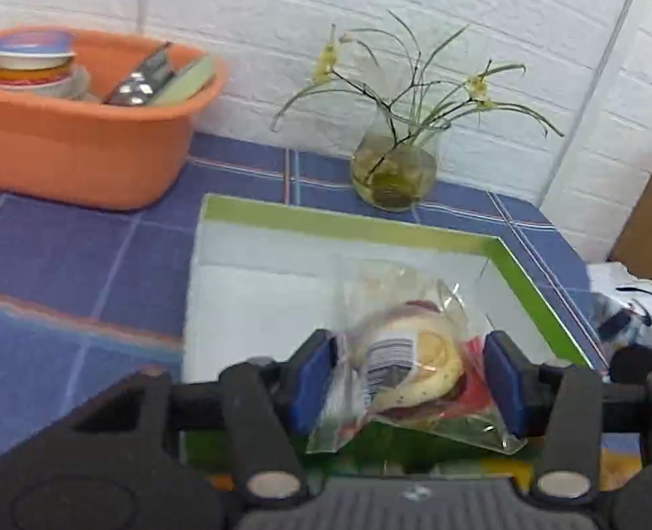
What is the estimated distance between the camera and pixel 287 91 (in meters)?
0.635

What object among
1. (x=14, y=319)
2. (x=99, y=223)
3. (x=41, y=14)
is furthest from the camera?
(x=41, y=14)

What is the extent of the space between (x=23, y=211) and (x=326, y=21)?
0.428m

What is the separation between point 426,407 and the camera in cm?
12.5

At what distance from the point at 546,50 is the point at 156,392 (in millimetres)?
707

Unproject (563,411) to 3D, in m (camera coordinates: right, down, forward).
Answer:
(0.041, 0.027, 0.078)

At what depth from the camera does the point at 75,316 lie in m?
0.339

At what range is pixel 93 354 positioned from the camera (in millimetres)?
318

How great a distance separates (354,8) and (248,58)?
6.00 inches

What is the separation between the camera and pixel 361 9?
1.883 ft

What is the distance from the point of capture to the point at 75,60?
56.2cm

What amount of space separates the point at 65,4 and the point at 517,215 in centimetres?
72.3

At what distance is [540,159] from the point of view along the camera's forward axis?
2.345ft

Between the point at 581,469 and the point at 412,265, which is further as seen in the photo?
the point at 412,265

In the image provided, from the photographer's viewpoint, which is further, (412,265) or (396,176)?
(396,176)

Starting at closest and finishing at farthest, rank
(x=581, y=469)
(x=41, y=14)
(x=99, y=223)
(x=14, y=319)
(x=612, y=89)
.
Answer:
(x=581, y=469)
(x=14, y=319)
(x=99, y=223)
(x=41, y=14)
(x=612, y=89)

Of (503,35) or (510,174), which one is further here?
(510,174)

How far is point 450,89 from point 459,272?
260 mm

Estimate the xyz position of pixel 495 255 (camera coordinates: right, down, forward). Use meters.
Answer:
(0.162, -0.008, 0.457)

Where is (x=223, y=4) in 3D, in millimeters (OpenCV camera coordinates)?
(-145, -324, 560)

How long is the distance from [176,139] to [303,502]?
0.432 m

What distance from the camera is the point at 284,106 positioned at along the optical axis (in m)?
0.644

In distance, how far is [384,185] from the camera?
23.42 inches
